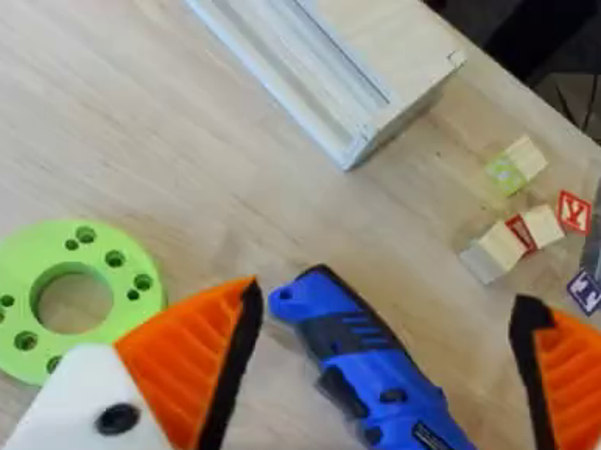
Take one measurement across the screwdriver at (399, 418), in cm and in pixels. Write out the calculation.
True size ≈ 5.2 cm
Edge pixels: (367, 443), (439, 389)
Size in pixels = sqrt((439 - 367)^2 + (443 - 389)^2) = 90 px
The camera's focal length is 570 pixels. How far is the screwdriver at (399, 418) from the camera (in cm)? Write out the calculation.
Distance from the camera = focal length * true size / size in pixels = 570 * 5.2 / 90 = 32.9 cm
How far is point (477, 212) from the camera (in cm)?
43.5
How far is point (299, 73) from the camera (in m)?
0.389
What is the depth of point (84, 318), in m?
0.303
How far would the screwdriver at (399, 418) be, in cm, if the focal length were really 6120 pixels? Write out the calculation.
Distance from the camera = focal length * true size / size in pixels = 6120 * 5.2 / 90 = 353.6 cm
